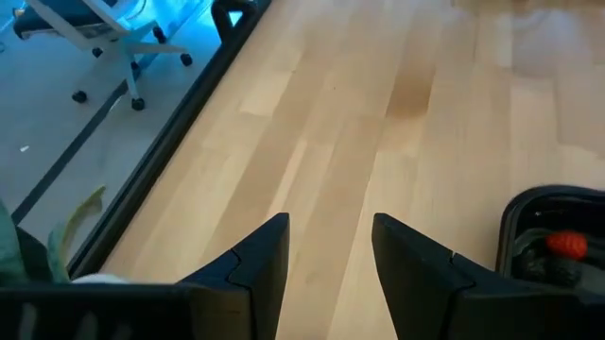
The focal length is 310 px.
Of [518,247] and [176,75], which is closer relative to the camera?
[518,247]

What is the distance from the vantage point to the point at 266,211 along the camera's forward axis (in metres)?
0.317

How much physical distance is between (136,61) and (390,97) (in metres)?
1.829

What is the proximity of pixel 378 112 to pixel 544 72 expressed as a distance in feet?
0.700

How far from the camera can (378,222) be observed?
9.9 centimetres

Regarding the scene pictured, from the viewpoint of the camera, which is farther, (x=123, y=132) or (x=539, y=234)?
(x=123, y=132)

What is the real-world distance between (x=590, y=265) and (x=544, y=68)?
25.2 cm

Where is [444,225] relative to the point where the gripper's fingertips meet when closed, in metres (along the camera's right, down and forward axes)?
(0.123, 0.030, 0.181)

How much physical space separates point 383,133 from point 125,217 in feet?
0.970

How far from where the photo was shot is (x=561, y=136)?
0.325 metres

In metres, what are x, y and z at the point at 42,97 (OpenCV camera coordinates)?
(-1.451, -0.417, 1.670)

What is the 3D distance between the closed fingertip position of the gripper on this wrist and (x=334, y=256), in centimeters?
18.7

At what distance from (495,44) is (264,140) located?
1.096ft

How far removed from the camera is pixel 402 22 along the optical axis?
0.449 meters

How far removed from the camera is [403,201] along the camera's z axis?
0.307 meters

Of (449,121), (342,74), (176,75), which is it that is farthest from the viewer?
(176,75)

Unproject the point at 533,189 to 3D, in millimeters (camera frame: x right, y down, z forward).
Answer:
(188, 13, 250)

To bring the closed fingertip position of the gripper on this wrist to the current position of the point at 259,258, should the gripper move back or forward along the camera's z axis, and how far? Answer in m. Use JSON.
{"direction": "back", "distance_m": 0.039}

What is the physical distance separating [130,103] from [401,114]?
5.326 ft

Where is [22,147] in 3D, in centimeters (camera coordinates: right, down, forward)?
(-139.5, -12.6, 149.4)

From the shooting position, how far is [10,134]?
5.071 ft

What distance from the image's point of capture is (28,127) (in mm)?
1560

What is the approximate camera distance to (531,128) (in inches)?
13.14

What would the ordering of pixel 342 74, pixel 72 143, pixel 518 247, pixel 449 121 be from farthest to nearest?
pixel 72 143, pixel 342 74, pixel 449 121, pixel 518 247

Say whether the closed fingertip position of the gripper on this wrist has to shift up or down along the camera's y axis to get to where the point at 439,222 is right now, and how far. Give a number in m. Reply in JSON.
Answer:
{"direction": "down", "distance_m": 0.028}

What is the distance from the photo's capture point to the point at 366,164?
1.091 feet

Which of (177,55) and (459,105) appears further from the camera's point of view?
(177,55)
